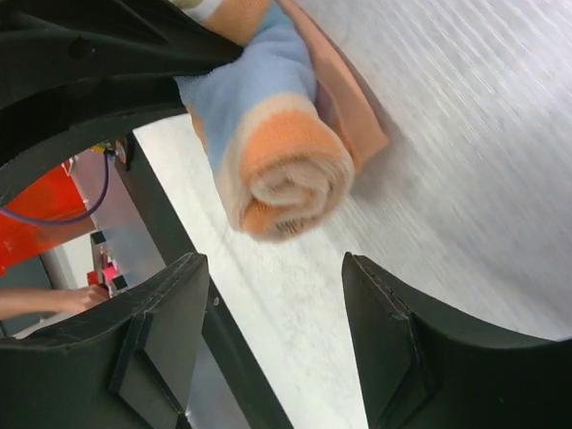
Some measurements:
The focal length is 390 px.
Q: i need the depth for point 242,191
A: 14.0 centimetres
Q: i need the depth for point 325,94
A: 17.3 centimetres
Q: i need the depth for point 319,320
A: 25.9 centimetres
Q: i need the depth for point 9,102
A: 11.4 centimetres
